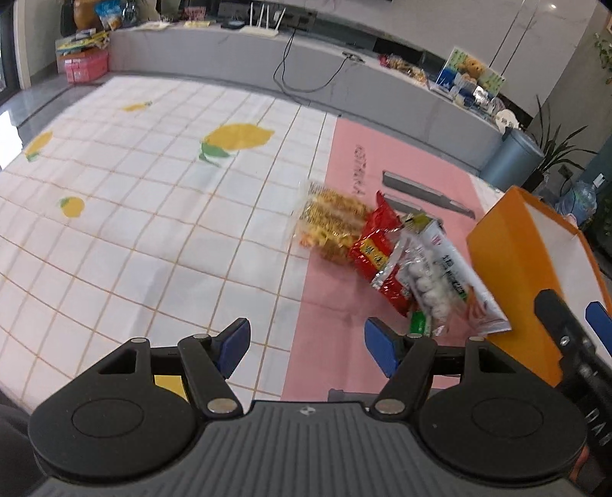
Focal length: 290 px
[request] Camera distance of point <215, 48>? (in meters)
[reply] Its depth is about 1.154 m.
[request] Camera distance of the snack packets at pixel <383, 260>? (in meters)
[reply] Its depth is about 0.254 m.
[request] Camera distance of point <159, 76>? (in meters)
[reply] Its depth is about 1.245 m.
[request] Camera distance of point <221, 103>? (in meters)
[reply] Its depth is about 0.422 m.
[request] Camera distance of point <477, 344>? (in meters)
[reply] Its depth is about 0.081 m.
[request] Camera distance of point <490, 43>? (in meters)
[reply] Its depth is about 1.028 m.
